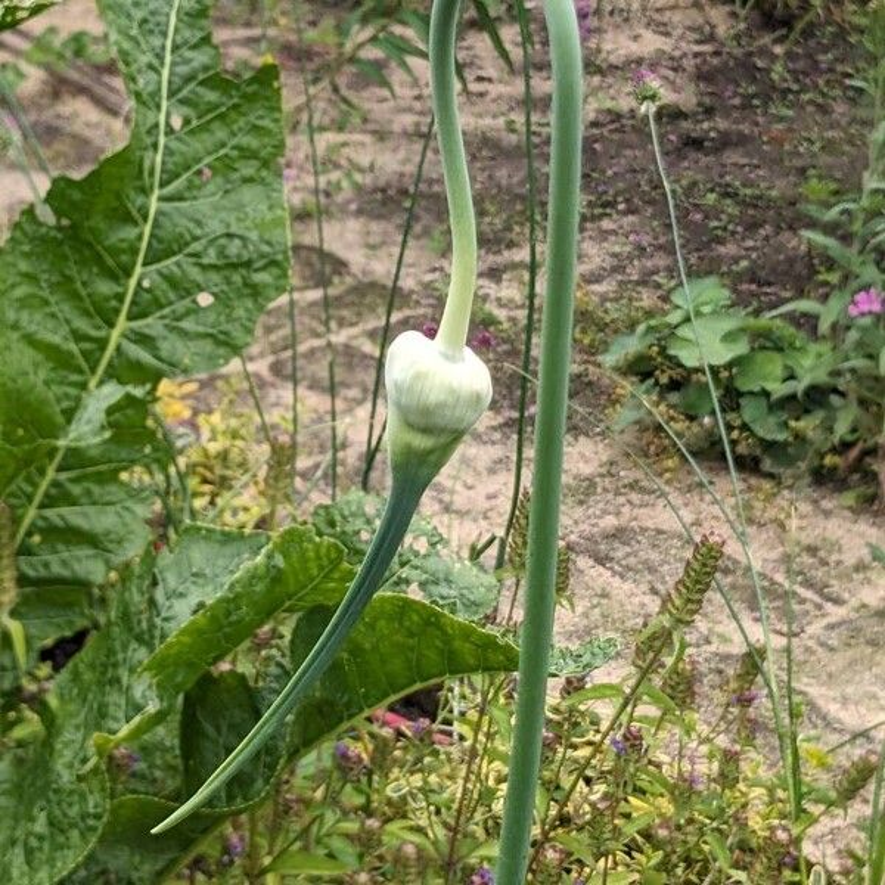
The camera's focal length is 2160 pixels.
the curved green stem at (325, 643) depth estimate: 26.8 in
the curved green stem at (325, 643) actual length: 5.4 in
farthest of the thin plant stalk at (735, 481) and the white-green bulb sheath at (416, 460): The thin plant stalk
